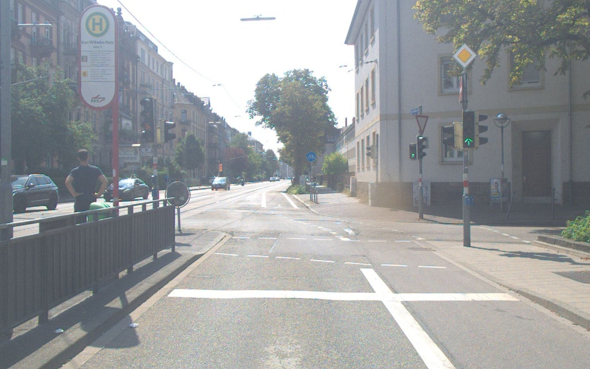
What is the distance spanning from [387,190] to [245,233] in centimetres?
1272

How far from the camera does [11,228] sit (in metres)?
5.00

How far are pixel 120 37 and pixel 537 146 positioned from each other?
69.5 ft

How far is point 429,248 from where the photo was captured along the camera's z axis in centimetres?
1298

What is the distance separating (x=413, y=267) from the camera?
1027 centimetres

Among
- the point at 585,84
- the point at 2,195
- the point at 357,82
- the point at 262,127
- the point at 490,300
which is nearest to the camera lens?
the point at 2,195

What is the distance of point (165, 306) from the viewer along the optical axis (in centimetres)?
693

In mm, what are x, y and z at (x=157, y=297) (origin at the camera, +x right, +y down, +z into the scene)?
(-1721, 1353, 7307)

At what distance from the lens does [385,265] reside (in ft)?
34.6

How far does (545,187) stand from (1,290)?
2399cm

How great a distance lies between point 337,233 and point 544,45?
1022 cm

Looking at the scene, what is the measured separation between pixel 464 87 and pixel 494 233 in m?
11.7

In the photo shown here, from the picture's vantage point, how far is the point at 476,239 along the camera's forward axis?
47.7ft

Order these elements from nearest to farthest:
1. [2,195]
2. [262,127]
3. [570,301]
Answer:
[2,195], [570,301], [262,127]

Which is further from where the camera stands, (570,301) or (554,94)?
(554,94)

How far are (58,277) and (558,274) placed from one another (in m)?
7.39

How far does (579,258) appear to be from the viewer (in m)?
10.6

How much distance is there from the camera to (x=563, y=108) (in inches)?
929

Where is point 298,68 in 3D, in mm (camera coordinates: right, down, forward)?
(447, -13067, 67821)

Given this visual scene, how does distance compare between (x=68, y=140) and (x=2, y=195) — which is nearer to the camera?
(x=2, y=195)

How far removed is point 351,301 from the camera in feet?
24.0

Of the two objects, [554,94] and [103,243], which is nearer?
[103,243]

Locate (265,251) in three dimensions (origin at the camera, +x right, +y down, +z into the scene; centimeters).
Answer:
(-63, 135, 1218)
